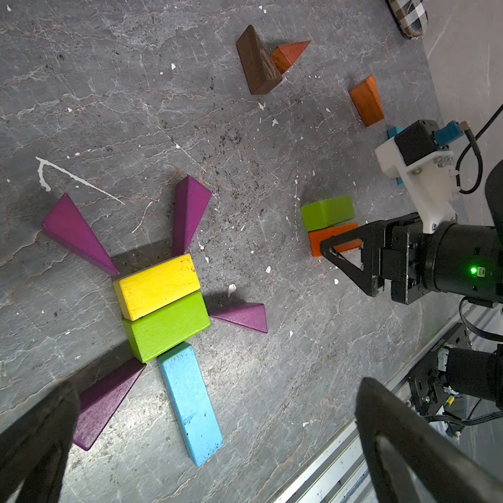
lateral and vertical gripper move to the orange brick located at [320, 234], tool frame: Right: 122mm; down: 58mm
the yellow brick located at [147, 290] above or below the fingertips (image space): Above
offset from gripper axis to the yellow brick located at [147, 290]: Left: 52mm; down: 38mm
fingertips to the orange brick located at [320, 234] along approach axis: 238mm
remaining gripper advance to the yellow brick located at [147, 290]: 108mm
